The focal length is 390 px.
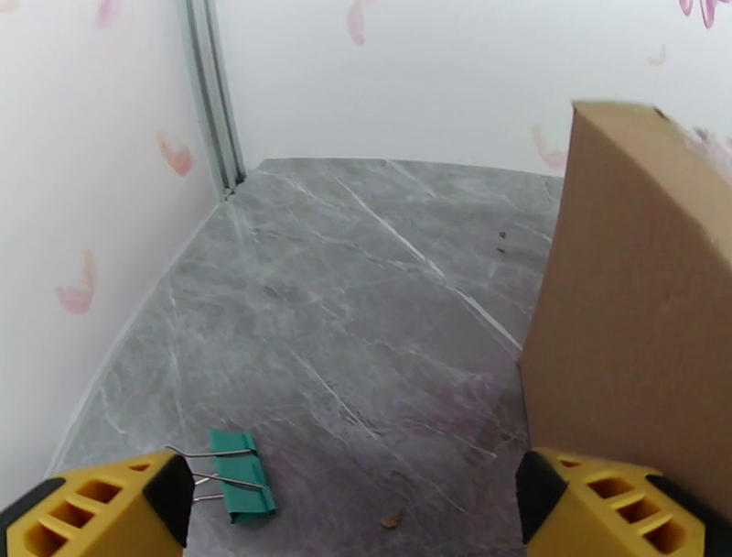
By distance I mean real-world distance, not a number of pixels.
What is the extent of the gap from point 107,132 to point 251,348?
0.246m

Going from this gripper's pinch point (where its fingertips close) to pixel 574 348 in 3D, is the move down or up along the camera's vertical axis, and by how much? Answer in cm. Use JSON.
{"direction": "up", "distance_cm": 2.3}

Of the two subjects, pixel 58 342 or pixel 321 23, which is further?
pixel 321 23

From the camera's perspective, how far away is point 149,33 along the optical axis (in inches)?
11.23

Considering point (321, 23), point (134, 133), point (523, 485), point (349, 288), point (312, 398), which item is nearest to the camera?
point (523, 485)

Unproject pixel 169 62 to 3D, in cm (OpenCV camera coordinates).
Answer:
(-20.9, -24.9, 33.1)

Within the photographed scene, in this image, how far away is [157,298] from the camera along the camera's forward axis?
292 mm

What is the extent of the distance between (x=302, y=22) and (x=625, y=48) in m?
0.369

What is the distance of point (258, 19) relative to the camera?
34.8 cm

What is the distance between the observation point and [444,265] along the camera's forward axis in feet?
0.981

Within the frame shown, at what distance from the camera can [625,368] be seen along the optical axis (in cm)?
9.7

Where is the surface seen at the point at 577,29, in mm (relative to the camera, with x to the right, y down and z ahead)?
(237, -276, 282)

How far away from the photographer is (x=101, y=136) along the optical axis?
0.268m

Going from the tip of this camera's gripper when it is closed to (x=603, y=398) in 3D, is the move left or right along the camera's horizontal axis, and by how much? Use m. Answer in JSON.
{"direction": "right", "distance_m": 0.084}

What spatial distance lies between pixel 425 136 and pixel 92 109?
0.358 m

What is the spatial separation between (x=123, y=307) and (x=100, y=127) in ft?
0.579

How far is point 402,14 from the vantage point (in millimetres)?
324

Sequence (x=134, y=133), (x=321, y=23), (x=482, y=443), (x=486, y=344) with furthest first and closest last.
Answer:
(x=321, y=23) > (x=134, y=133) > (x=486, y=344) > (x=482, y=443)

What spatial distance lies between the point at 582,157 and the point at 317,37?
1.157 feet

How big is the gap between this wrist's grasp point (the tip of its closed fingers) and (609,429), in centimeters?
8.4

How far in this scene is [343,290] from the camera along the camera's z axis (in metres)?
0.284

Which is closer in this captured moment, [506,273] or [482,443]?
[482,443]

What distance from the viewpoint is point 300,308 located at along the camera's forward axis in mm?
275

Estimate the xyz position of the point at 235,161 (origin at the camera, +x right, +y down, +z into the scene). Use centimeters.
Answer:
(-16.0, -16.4, 46.8)

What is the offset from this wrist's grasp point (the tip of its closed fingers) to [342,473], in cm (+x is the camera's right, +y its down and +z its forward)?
(-1.0, 4.9, 9.4)

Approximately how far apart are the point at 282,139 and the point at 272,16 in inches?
6.47

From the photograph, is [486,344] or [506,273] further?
[506,273]
